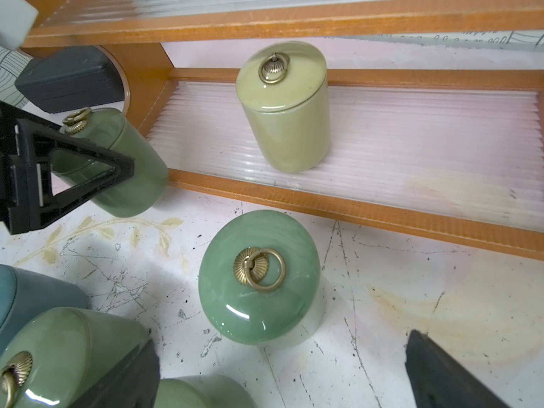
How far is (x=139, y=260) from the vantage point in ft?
0.967

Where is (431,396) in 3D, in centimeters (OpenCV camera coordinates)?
(5.0, 5.6, 7.9)

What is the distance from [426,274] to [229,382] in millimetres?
180

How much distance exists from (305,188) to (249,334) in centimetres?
16.2

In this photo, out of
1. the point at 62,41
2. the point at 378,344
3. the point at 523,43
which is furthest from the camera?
the point at 523,43

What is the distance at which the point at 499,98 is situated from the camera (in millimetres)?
267

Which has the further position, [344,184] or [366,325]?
[344,184]

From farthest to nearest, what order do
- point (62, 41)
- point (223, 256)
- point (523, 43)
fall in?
point (523, 43) > point (62, 41) > point (223, 256)

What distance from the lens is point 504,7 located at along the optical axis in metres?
0.112

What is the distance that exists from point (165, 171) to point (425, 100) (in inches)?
11.75

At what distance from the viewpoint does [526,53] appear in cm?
29.4

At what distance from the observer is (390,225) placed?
0.217 meters

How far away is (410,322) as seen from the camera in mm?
202

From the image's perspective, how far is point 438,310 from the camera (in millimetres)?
201

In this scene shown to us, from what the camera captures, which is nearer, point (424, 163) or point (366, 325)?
point (366, 325)

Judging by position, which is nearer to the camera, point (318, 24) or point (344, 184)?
point (318, 24)

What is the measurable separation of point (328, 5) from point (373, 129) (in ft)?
0.542

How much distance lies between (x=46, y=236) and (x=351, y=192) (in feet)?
1.279

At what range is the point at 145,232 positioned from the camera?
31.1 centimetres

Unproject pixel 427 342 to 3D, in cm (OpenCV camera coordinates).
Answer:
(5.1, 4.2, 8.3)

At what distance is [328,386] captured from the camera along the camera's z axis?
197mm

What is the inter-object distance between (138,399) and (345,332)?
167mm

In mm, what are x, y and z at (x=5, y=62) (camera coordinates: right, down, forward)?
(-525, -260, 527)
